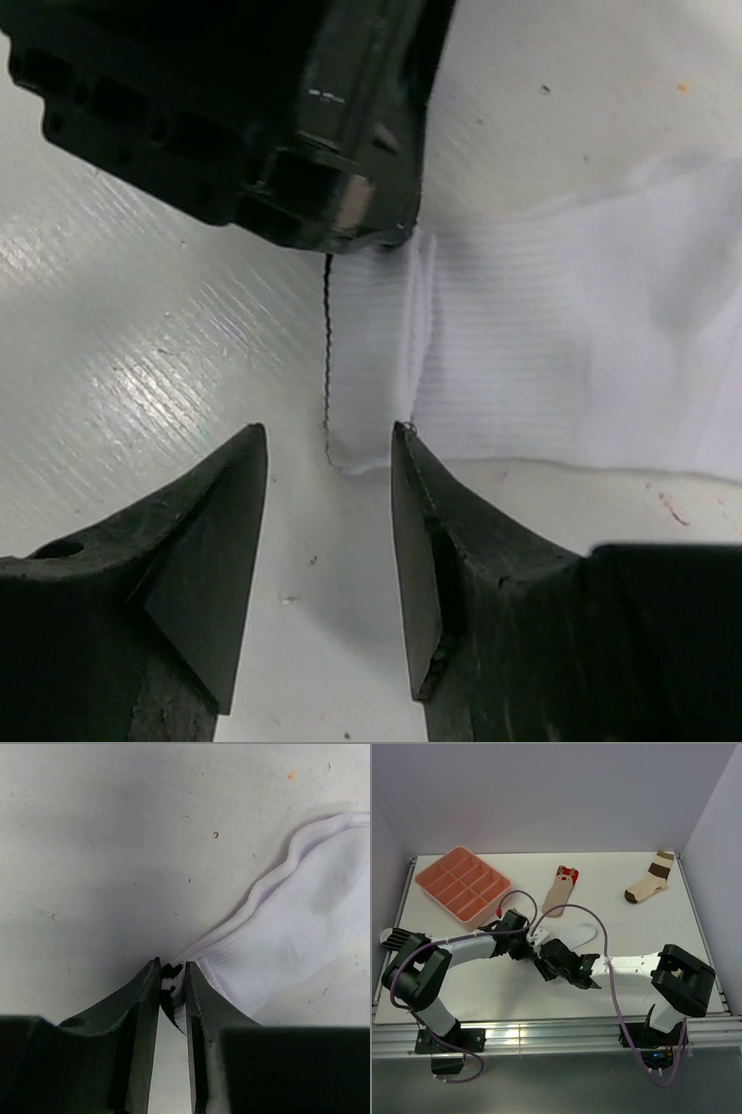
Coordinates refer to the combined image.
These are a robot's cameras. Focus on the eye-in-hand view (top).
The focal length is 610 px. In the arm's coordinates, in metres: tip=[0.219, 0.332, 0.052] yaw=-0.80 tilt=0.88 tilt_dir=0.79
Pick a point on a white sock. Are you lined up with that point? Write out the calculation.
White sock: pixel (583, 348)
Where the gripper would land if lowered vertically: (334, 428)
Error right in the image ≈ 0.078 m
Error up in the image ≈ 0.026 m
Image right, in the arm's axes = (cos(yaw), sin(yaw)) = (cos(-0.80), sin(-0.80)) = (0.697, -0.717)
Image up, in the arm's axes = (-sin(yaw), cos(yaw)) = (0.717, 0.697)
Move = error right × image right + error up × image up = 0.078 × (0.697, -0.717) + 0.026 × (0.717, 0.697) = (0.073, -0.038) m
Goal = tip + move = (0.219, 0.332) + (0.073, -0.038) = (0.292, 0.294) m
Length of the move = √(0.073² + (-0.038)²) = 0.082 m
Lined up (within 0.02 m)? 0.082 ≥ 0.02, so no
